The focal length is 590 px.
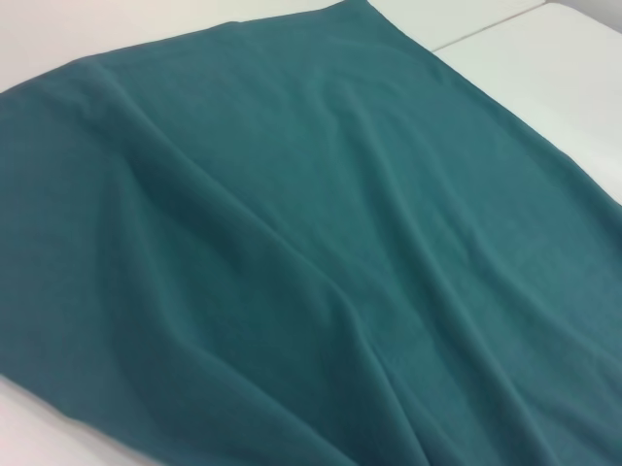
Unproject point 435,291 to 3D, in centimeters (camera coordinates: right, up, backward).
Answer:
(8.1, -3.4, -36.7)

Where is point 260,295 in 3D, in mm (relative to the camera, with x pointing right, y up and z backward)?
(-25, -34, -337)

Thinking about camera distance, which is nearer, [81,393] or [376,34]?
[81,393]

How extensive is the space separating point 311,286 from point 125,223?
4.63 inches

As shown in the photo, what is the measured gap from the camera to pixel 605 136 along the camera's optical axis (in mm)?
547

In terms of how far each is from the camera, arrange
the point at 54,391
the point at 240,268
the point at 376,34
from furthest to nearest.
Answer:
1. the point at 376,34
2. the point at 240,268
3. the point at 54,391

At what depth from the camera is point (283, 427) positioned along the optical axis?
285mm

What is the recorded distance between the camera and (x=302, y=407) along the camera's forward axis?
0.972 feet

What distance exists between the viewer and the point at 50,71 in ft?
1.47

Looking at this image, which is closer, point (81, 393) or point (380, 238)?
point (81, 393)

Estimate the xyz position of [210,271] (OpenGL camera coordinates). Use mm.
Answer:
(-55, -20, -344)

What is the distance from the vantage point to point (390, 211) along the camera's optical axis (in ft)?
1.35

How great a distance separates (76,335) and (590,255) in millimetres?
340

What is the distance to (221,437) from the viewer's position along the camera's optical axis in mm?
277

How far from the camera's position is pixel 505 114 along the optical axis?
0.53 m

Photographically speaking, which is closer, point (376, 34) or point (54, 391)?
point (54, 391)

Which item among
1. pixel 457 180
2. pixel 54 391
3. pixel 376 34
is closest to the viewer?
pixel 54 391

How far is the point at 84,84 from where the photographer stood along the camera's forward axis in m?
0.44

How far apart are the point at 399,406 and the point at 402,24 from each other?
44.6 cm

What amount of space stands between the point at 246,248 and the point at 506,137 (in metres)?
0.27

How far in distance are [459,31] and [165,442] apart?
53.2cm

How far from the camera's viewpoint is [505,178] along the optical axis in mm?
466

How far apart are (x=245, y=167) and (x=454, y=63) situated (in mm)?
282
